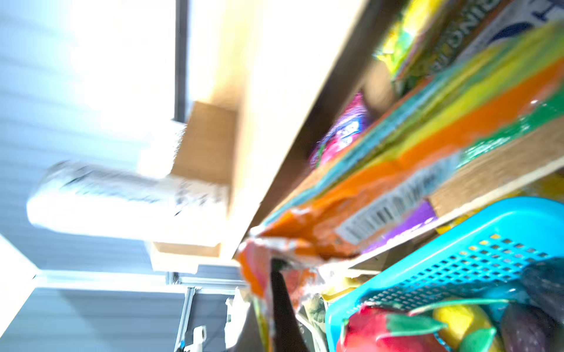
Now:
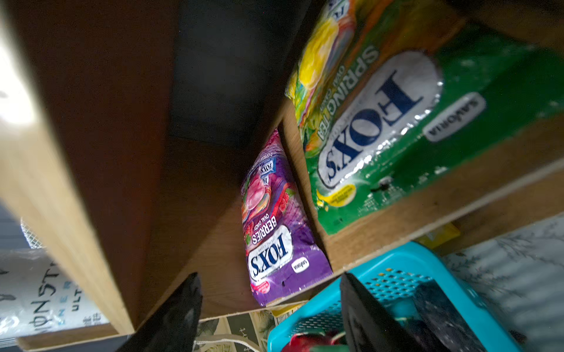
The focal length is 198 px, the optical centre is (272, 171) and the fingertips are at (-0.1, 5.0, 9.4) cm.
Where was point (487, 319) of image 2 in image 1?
out of view
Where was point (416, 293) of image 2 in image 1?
[525, 274]
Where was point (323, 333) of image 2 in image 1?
[398, 307]
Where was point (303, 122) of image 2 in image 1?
[404, 73]
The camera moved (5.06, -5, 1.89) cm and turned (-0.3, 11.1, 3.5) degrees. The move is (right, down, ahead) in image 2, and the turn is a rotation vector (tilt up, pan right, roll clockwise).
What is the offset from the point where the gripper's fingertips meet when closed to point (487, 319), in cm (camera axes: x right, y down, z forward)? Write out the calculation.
Match in image 1: out of view, so can't triangulate
Estimated depth ~ 12.6 cm
Right of the camera ~ 13.7 cm
Down from the camera ~ 8.8 cm
Offset = (right, down, depth) - fingertips = (13.7, 8.8, 12.6) - (-0.1, 5.0, 9.4) = (13.8, 3.8, 3.2) cm
Between the fingers? no
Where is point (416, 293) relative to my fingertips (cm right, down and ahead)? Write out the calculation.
Match in image 1: (525, 274)
Lens distortion: small
Without the rotation = (525, 274) rotated by (0.3, -11.1, -3.5) degrees = (447, 242)
Shift in y = 242 - 293 = -51 px
Pixels from centre = 242 - 171 = 71 px
Depth = (focal length * move down - pixels from centre * move ahead) / shift = (198 * (-5) - 71 * 1.89) / (-51) = (-990 - 134.19) / (-51) = -1124.19 / (-51) = 22.0 cm
Right of the camera ~ 16.2 cm
Down from the camera ~ 12.8 cm
Offset = (right, down, depth) - fingertips = (16.2, 12.8, 22.0) - (-0.1, 5.0, 9.4) = (16.3, 7.8, 12.6) cm
Between the fingers? no
